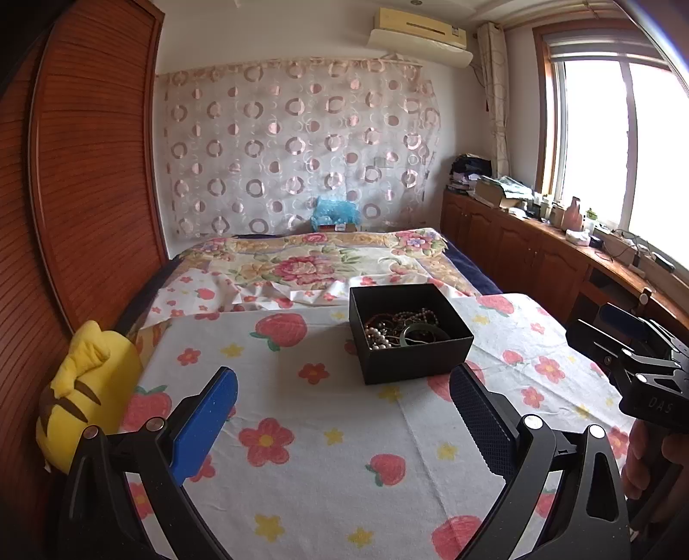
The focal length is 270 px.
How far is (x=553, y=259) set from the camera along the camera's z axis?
1.110 m

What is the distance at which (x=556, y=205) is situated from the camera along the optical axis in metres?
1.275

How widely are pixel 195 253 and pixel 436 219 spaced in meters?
1.983

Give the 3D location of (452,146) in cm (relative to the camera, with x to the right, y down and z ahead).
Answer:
(95.5, -129.1, 194.0)

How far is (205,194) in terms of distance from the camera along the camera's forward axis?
1.819 m

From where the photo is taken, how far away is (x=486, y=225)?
167.2 centimetres

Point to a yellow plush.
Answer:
(82, 388)

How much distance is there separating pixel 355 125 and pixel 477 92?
49.19 inches

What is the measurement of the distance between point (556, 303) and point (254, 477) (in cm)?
155.7

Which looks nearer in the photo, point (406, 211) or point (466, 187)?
point (466, 187)

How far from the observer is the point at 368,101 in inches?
65.70

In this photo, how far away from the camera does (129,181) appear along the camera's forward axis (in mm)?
752

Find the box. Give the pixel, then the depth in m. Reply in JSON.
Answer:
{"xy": [414, 360], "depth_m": 0.276}

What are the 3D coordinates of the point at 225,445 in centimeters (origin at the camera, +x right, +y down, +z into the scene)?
(-11.7, 15.0, 21.1)

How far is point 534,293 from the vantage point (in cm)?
128.3

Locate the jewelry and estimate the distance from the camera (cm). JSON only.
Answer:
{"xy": [400, 327], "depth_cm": 36.0}

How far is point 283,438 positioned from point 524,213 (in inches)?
73.59

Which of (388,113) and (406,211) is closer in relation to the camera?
(388,113)

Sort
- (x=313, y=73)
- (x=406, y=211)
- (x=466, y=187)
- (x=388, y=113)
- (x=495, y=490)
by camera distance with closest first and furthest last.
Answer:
1. (x=495, y=490)
2. (x=313, y=73)
3. (x=388, y=113)
4. (x=466, y=187)
5. (x=406, y=211)

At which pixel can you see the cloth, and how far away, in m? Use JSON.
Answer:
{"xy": [302, 452], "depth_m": 0.214}

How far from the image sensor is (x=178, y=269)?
1.016 metres
